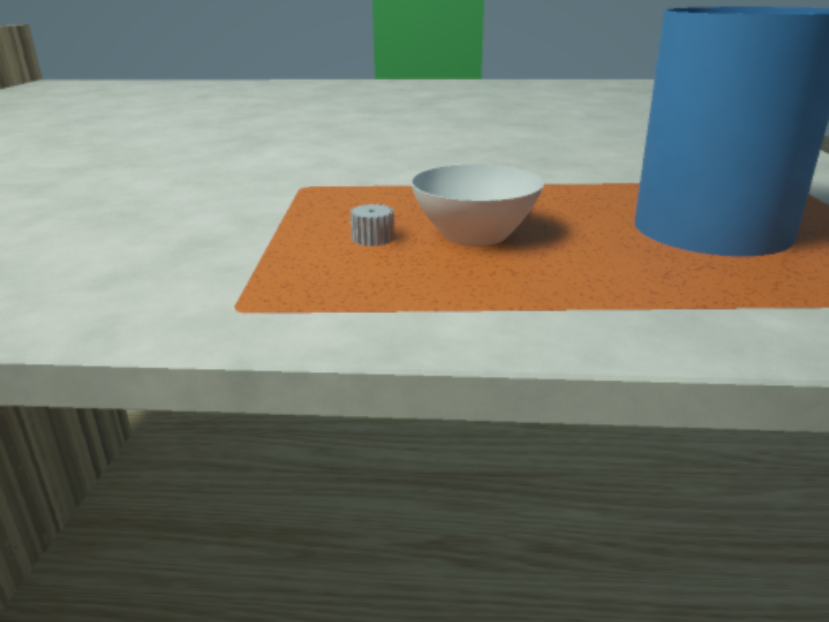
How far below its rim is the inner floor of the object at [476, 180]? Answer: 4 cm
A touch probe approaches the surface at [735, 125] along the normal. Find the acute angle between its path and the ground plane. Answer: 0°
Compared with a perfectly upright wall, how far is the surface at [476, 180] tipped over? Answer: 25°
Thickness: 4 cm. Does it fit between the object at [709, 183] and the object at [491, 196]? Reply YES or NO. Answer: YES
